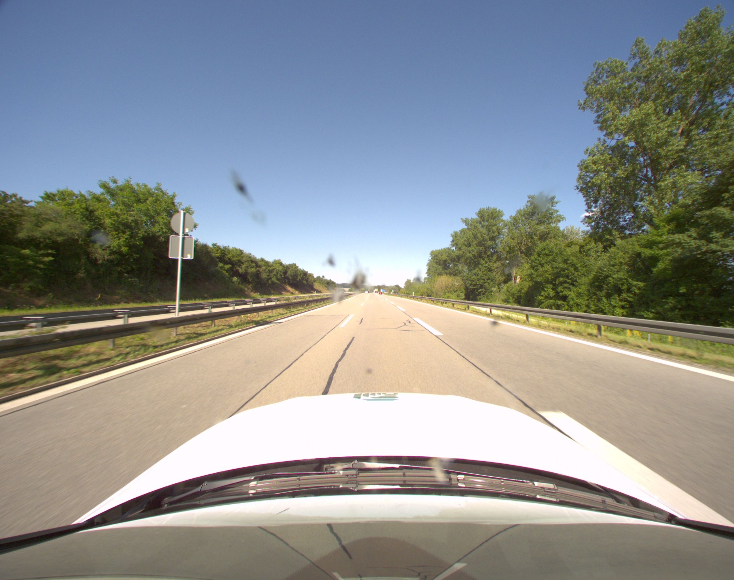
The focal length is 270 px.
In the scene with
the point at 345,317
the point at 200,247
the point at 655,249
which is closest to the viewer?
the point at 345,317

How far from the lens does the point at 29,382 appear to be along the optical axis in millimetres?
4465

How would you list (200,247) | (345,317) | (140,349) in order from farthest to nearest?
(200,247)
(345,317)
(140,349)

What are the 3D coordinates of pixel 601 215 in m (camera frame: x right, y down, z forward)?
(30.35, -9.57, 36.32)

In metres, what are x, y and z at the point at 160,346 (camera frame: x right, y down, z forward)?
(-5.58, 1.50, 7.22)

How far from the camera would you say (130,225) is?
2842 centimetres

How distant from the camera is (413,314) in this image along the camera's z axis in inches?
687

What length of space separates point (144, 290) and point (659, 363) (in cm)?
4062

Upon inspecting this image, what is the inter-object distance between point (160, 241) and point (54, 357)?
3523 cm

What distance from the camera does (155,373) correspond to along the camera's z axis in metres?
5.30

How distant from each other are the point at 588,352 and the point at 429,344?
3.75 meters

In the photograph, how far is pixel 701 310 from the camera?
19088 mm

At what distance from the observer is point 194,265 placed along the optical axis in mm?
39812

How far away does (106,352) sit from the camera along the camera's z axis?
20.4ft

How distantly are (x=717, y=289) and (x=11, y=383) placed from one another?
119 feet

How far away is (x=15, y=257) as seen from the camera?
20.1 metres

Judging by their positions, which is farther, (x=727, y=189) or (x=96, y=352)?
(x=727, y=189)

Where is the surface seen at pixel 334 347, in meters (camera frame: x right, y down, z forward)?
(-1.05, 1.59, 7.56)

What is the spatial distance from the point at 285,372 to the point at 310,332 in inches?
198

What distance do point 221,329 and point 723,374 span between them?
42.7 ft

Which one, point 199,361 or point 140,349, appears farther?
point 140,349

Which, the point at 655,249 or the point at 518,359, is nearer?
the point at 518,359

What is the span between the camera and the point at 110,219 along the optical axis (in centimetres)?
2730
